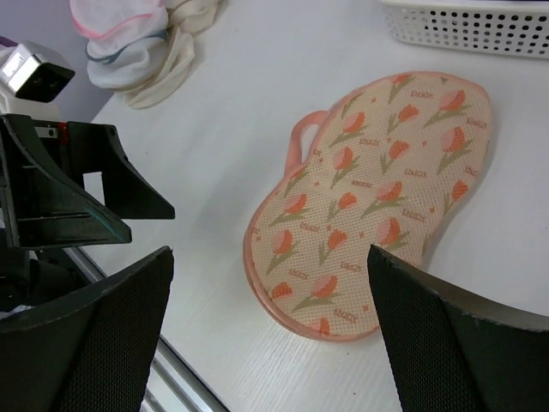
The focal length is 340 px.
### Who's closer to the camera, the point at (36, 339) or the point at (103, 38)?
The point at (36, 339).

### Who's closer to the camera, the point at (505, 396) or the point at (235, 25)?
The point at (505, 396).

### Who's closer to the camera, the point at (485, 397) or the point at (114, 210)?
The point at (485, 397).

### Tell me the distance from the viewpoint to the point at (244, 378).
355 mm.

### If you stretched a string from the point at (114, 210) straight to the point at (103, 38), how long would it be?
419 mm.

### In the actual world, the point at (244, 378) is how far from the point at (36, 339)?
332 mm.

